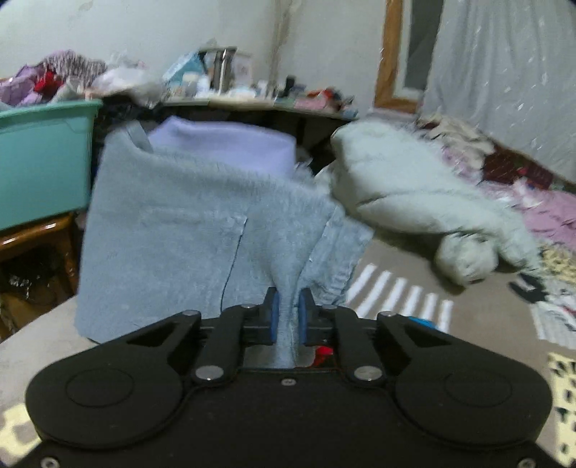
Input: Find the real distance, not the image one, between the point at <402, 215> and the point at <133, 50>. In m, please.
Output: 1.155
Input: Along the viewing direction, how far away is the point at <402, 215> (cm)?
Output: 37.0
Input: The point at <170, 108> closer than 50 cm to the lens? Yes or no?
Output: no
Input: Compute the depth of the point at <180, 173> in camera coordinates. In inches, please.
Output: 7.3
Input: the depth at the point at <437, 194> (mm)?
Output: 359
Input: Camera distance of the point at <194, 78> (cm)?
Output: 81.9
